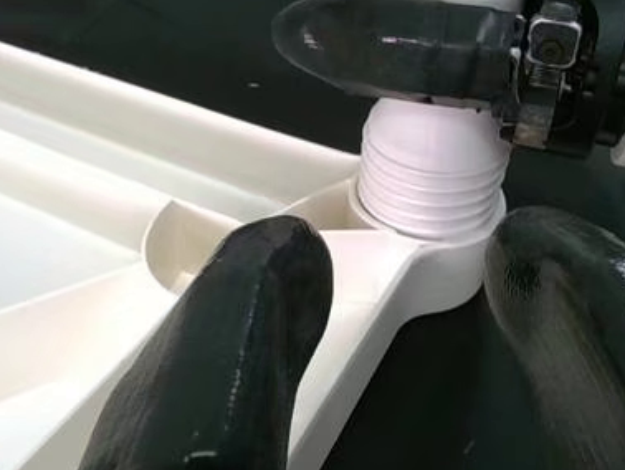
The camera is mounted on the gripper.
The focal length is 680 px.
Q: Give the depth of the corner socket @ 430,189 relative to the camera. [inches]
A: 8 in.
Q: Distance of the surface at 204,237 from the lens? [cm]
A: 22 cm.
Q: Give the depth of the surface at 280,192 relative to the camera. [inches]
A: 10 in.
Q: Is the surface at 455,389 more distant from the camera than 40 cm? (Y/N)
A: N.
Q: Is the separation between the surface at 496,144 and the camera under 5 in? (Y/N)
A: N.
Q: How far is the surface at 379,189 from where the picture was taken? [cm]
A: 22 cm.
